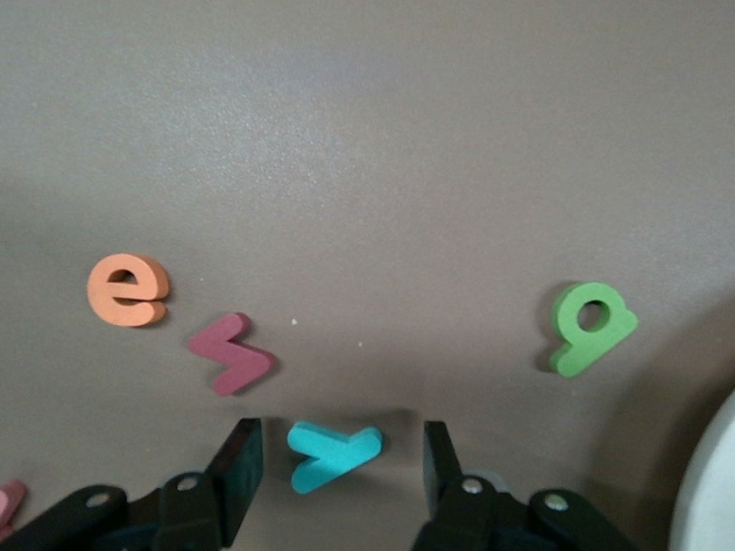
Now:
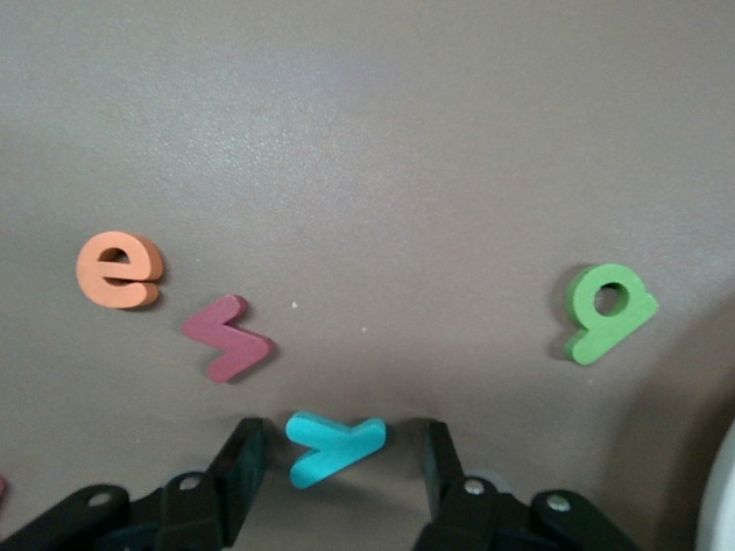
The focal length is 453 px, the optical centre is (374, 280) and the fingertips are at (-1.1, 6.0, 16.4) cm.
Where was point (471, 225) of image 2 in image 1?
[461, 244]
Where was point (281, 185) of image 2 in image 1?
[280, 207]
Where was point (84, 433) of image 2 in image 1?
[97, 443]
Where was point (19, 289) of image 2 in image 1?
[33, 308]
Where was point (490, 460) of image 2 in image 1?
[486, 456]
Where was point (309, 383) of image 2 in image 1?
[309, 395]
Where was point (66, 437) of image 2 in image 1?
[81, 446]
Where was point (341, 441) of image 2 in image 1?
[339, 449]
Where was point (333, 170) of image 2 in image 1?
[330, 193]
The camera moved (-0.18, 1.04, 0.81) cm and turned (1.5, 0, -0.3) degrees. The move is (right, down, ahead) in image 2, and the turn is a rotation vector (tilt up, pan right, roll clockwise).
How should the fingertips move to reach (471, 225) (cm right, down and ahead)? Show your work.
In image 1: (461, 244)
Lens distortion: small
With the camera's turn undone = (461, 244) rotated by (-1.5, 0, 0.3) degrees = (461, 256)
Shift in y = 256 - 225 = 31 px
Pixels from centre = 256 - 280 = -24 px
Depth = (focal length * move down - pixels from centre * move ahead) / shift = (453 * 1.04 - (-24) * 0.81) / 31 = (471.12 - (-19.44)) / 31 = 490.56 / 31 = 15.8 cm
Right of the camera = (x - centre x) * depth / focal length = (471 - 374) * 15.8 / 453 = 3.4 cm
Down from the camera = (y - centre y) * depth / focal length = (225 - 280) * 15.8 / 453 = -1.9 cm
Offset = (right, down, depth) - fingertips = (3.4, -1.9, 15.8) - (-1.1, 6.0, 16.4) = (4.5, -7.9, -0.6) cm
Between the fingers? no
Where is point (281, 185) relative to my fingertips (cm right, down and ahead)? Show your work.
In image 1: (280, 207)
Lens distortion: small
With the camera's turn undone = (280, 207) rotated by (-1.5, 0, 0.3) degrees = (281, 219)
Shift in y = 219 - 185 = 34 px
Pixels from centre = 219 - 280 = -61 px
Depth = (focal length * move down - pixels from centre * move ahead) / shift = (453 * 1.04 - (-61) * 0.81) / 34 = (471.12 - (-49.41)) / 34 = 520.53 / 34 = 15.3 cm
Right of the camera = (x - centre x) * depth / focal length = (281 - 374) * 15.3 / 453 = -3.1 cm
Down from the camera = (y - centre y) * depth / focal length = (185 - 280) * 15.3 / 453 = -3.2 cm
Offset = (right, down, depth) - fingertips = (-3.1, -3.2, 15.3) - (-1.1, 6.0, 16.4) = (-2.0, -9.2, -1.1) cm
Between the fingers? no
